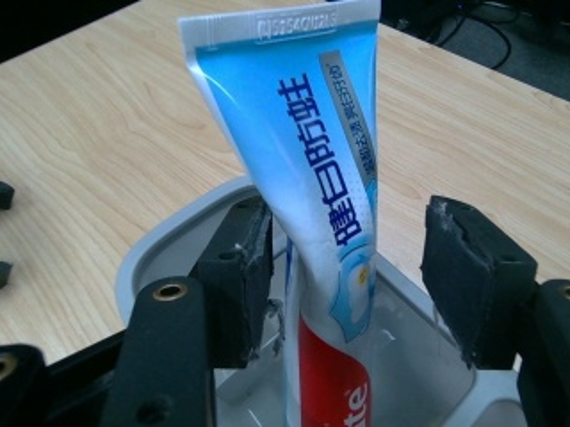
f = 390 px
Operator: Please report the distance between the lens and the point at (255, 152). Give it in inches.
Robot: roughly 3.4 in
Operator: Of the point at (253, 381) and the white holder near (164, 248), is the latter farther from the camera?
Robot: no
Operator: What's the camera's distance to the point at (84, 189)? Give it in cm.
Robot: roughly 31.9 cm
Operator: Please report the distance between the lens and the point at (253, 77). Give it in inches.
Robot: roughly 3.3 in
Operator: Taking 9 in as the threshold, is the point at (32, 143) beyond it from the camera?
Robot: yes
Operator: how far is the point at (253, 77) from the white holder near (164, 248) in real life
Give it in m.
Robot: roughly 0.086 m
